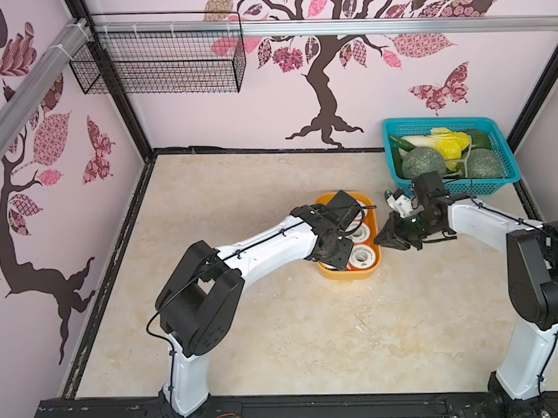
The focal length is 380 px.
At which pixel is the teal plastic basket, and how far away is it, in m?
(394, 126), 1.183 m
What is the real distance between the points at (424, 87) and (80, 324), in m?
1.108
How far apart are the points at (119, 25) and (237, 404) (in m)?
0.901
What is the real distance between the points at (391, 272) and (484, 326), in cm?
23.8
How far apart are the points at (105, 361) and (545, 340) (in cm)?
85.4
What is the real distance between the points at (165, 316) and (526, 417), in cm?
65.6
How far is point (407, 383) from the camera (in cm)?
80.6
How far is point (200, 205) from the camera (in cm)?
110.6
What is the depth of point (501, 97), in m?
1.140
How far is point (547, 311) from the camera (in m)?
0.509
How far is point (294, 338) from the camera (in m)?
0.864
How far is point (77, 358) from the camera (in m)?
0.881
